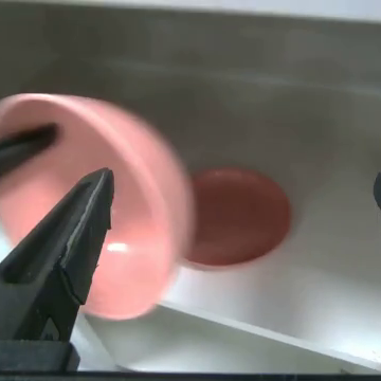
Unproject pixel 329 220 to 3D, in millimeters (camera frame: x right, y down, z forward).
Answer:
(180, 39, 432)

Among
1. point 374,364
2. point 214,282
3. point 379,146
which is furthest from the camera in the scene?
point 379,146

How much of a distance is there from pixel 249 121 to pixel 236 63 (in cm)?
12.2

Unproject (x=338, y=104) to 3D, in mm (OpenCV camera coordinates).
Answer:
(279, -163, 627)

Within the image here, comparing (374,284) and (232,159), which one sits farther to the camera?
(232,159)

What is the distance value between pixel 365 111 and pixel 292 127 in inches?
5.71

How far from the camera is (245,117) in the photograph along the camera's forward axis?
0.636m

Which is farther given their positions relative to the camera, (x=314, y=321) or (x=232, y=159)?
(x=232, y=159)

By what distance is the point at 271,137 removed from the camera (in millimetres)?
586

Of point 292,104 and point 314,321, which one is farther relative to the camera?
point 292,104

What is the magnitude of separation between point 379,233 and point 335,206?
6.5cm

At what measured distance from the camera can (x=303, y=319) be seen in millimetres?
336

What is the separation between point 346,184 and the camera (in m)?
0.481

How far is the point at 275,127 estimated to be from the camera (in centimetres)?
60.3

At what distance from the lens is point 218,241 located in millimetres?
415

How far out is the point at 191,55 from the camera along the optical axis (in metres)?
0.664

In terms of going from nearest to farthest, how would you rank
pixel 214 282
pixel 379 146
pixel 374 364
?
pixel 374 364 → pixel 214 282 → pixel 379 146

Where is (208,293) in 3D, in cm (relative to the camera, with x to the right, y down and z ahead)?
(2.0, 11.2, 37.3)

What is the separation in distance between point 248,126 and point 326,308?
0.362 m

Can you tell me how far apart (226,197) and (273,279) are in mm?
128

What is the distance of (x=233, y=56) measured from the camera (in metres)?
0.647

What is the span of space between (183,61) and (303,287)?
505mm

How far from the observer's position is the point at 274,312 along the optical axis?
1.135 feet
